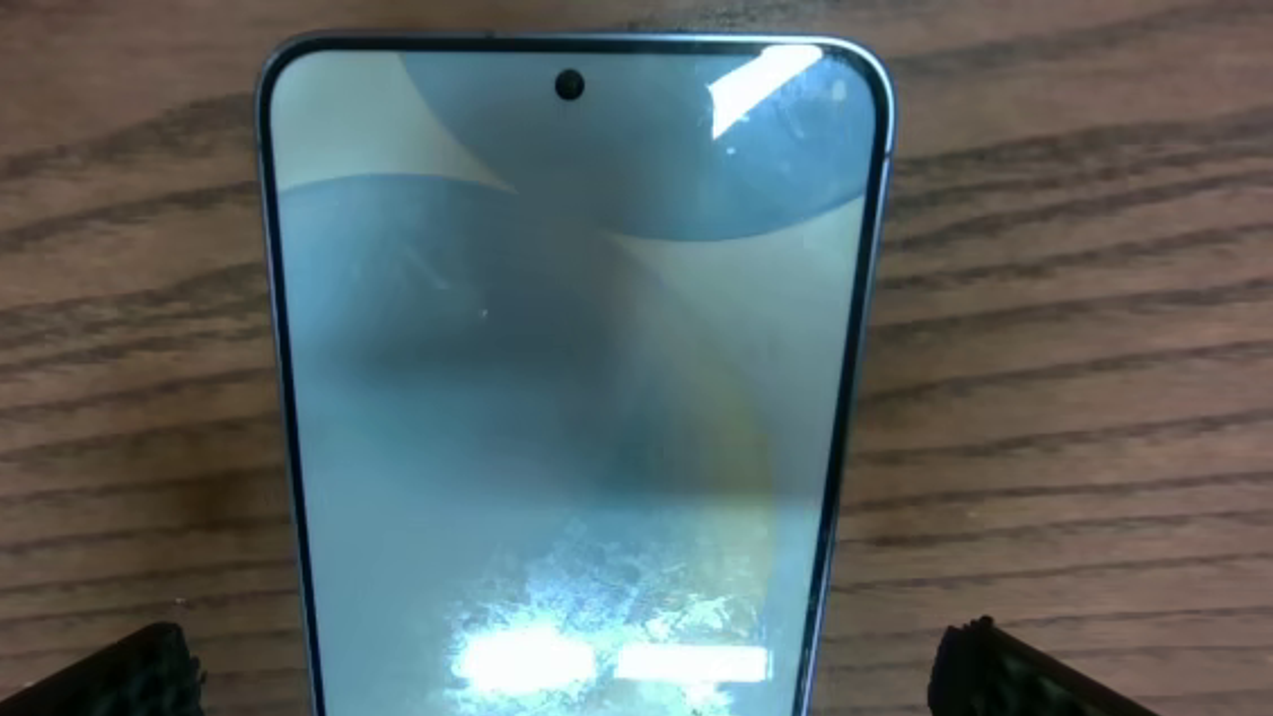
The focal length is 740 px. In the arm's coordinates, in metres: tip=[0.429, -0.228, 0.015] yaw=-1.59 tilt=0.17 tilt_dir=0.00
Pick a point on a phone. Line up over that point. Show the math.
Phone: at (574, 211)
Where the gripper would land: (546, 617)
Gap right in the image: about 0.003 m
Gap up in the image: about 0.057 m
Image right, in the arm's axes = (cos(yaw), sin(yaw)) = (cos(-1.59), sin(-1.59)) = (-0.019, -1.000)
Image up, in the arm's axes = (-sin(yaw), cos(yaw)) = (1.000, -0.019)
Move = gap right * image right + gap up * image up = 0.003 * (-0.019, -1.000) + 0.057 * (1.000, -0.019) = (0.057, -0.004) m
New position = tip + move = (0.429, -0.228) + (0.057, -0.004) = (0.486, -0.232) m
Length of the move = sqrt(0.057^2 + (-0.004)^2) = 0.057 m
Lined up to begin with (within 0.02 m)? 0.057 >= 0.02, so no
